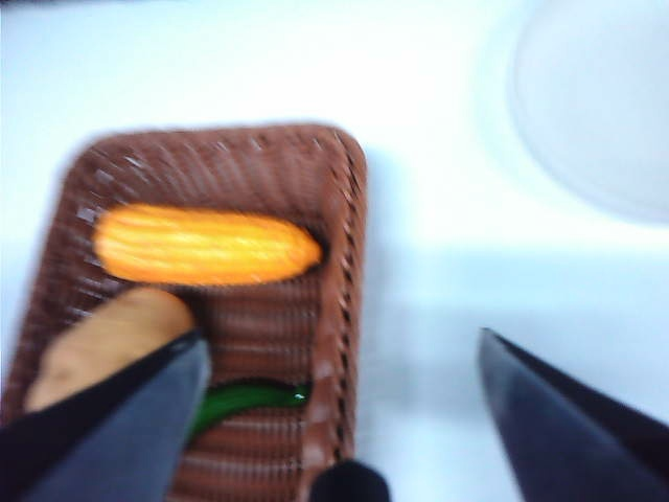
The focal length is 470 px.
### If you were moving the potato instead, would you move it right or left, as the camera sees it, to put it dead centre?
right

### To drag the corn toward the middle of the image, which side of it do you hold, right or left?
right

